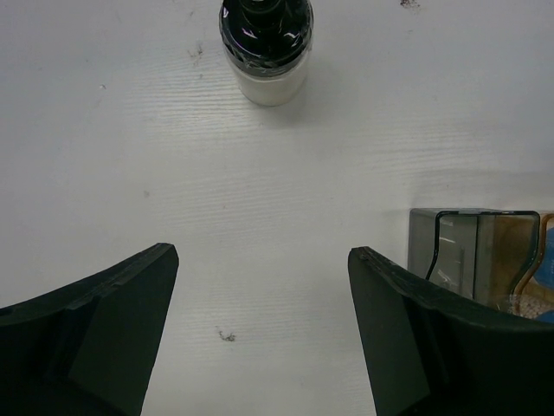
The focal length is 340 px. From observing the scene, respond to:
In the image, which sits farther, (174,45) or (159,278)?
(174,45)

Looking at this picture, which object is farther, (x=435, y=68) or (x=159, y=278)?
(x=435, y=68)

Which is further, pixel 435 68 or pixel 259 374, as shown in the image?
pixel 259 374

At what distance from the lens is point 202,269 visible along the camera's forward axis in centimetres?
32.6

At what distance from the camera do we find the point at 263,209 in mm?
320

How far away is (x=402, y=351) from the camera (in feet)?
0.291

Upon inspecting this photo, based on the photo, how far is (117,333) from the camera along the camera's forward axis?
95 mm

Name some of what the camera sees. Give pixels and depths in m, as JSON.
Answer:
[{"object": "pale black-capped bottle", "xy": [264, 43], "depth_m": 0.199}]

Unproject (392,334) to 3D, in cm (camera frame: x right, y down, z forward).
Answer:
(3.4, 3.4, 9.6)

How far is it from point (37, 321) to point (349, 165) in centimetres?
28.3

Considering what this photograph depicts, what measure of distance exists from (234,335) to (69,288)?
26.1 cm

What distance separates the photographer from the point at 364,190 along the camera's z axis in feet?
1.039

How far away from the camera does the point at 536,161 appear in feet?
1.021

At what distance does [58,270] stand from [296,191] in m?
0.246

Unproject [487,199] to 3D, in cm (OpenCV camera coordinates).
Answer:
(20.2, -1.3, 31.5)

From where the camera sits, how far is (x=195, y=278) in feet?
1.074

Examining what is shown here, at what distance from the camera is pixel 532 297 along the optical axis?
1.015 ft

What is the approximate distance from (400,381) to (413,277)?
0.029 meters
